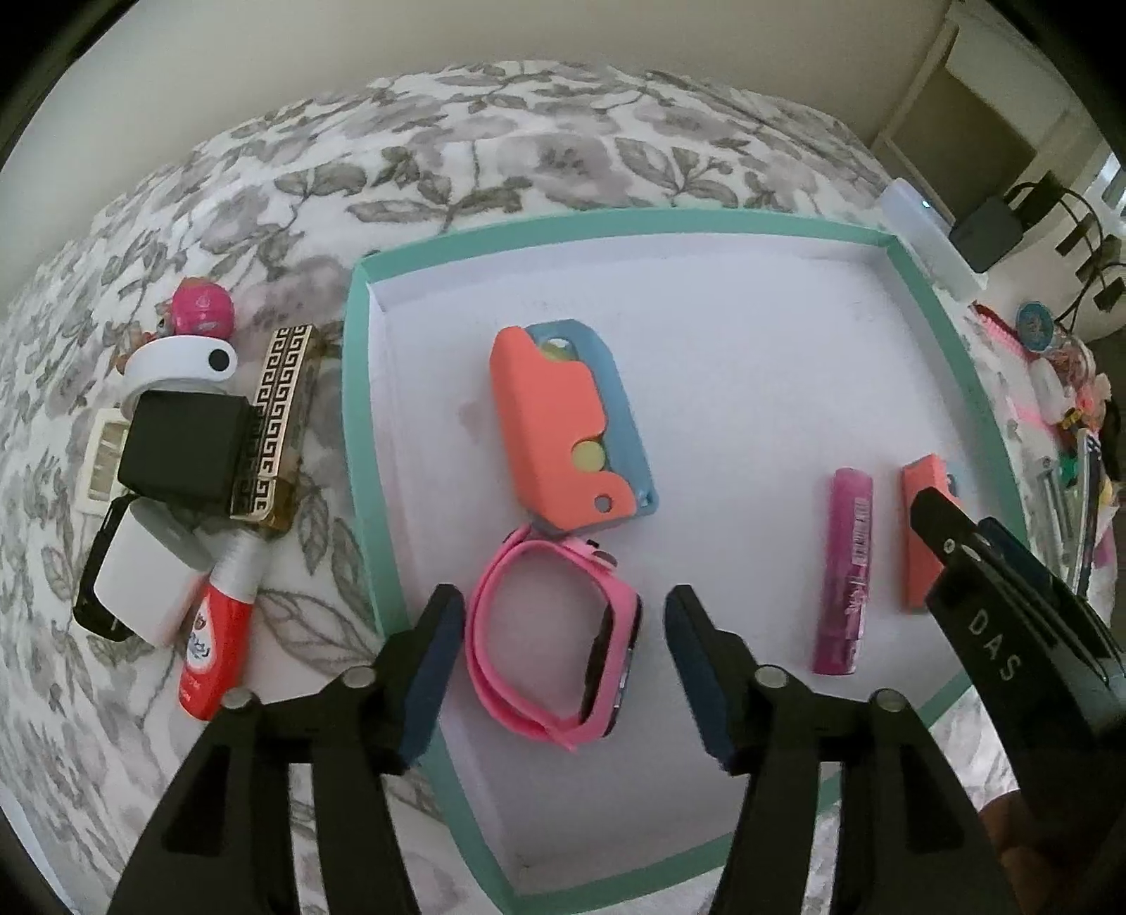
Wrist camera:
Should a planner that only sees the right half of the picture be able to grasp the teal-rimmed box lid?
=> no
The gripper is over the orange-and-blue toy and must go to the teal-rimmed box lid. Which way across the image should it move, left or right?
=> left
